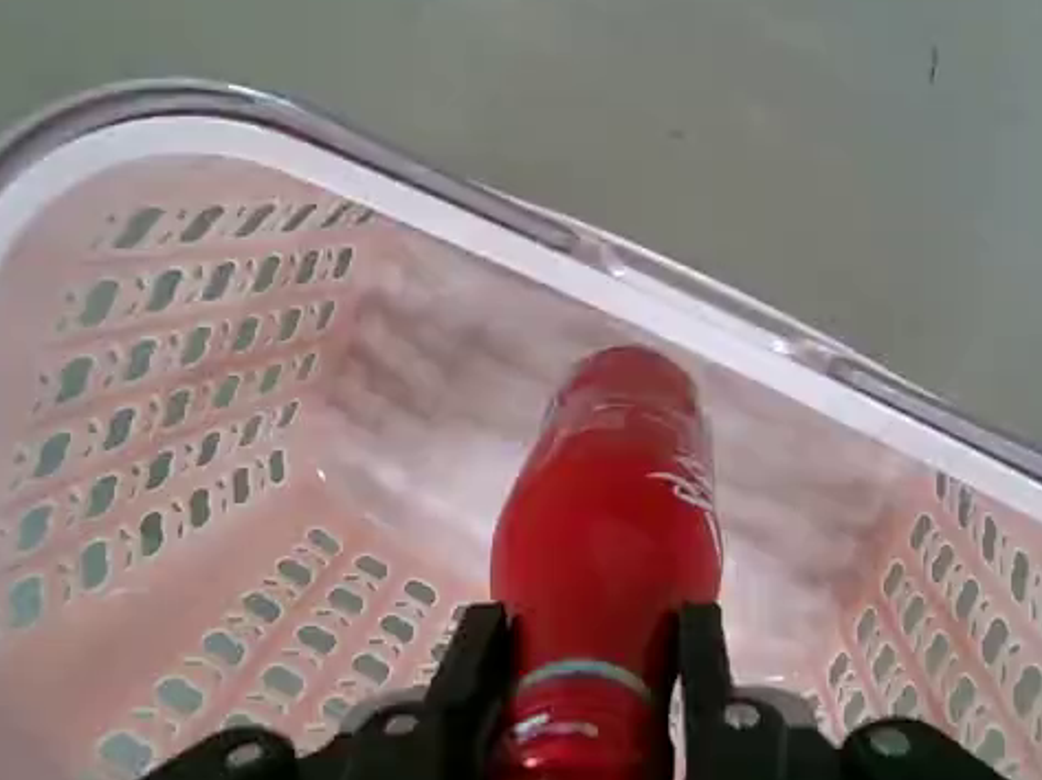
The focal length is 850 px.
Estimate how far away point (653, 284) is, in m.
0.167
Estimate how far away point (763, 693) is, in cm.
11.7
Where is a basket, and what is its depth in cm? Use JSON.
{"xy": [139, 359], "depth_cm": 23.1}
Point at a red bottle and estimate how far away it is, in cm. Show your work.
Location: (601, 535)
Endpoints: (493, 600), (677, 611)
Apparent size = sqrt((677 - 493)^2 + (611 - 600)^2) = 184 px
True size: about 3.3 cm
Depth = focal length * true size / apparent size = 850 * 3.3 / 184 = 15.2 cm
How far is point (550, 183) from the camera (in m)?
0.328
